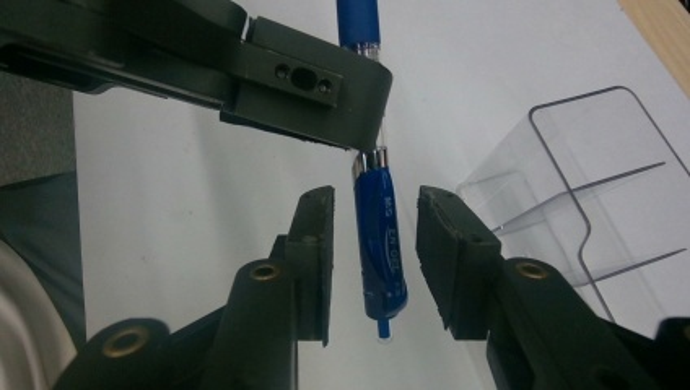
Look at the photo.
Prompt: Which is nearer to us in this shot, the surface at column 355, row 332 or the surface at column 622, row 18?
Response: the surface at column 355, row 332

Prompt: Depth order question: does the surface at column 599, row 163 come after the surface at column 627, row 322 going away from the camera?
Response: nope

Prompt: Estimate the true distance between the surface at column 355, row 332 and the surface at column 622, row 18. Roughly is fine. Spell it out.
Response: thirty-seven centimetres

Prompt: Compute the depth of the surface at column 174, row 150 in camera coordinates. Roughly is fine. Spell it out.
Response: twenty-six centimetres

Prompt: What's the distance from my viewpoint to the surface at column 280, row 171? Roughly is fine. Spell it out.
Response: twenty-six centimetres

